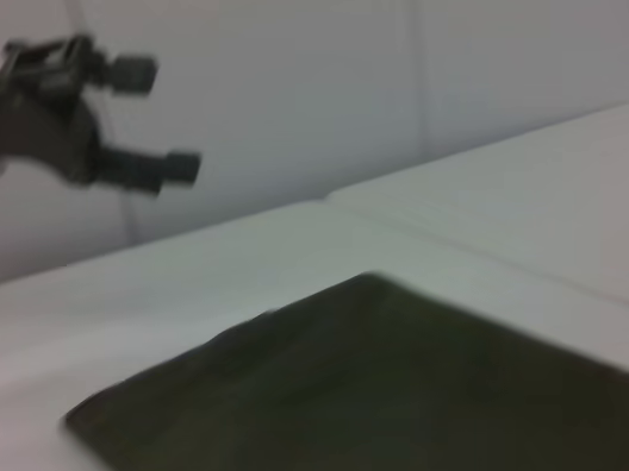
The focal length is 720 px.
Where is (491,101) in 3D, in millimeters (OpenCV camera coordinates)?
(237, -180, 980)

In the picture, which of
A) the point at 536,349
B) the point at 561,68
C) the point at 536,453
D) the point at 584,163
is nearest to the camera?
the point at 536,453

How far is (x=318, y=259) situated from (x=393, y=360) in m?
0.210

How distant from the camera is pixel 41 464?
15.74 inches

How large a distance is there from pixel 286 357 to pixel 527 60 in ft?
2.229

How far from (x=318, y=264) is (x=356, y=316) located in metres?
0.131

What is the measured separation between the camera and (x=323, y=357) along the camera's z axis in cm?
46.4

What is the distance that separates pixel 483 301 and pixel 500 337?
5.9 centimetres

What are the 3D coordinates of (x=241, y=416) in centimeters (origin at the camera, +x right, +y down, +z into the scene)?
(-4.2, 10.4, 40.9)

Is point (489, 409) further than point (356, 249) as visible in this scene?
No

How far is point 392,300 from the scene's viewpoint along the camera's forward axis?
53.7cm

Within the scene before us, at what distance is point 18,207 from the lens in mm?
720

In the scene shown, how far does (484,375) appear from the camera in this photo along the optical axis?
1.407 feet

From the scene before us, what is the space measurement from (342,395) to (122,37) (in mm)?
471

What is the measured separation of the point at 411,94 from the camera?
2.997ft

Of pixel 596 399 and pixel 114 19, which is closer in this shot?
pixel 596 399

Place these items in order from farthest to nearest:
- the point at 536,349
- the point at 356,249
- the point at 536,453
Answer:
the point at 356,249
the point at 536,349
the point at 536,453

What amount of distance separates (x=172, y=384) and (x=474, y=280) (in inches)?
9.81

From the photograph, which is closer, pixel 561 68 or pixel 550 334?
pixel 550 334

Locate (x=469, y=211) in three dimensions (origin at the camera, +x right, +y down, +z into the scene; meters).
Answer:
(0.156, -0.025, 0.730)

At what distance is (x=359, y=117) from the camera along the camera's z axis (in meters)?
0.885

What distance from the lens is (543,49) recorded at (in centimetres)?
99.6

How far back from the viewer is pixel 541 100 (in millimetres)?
1021
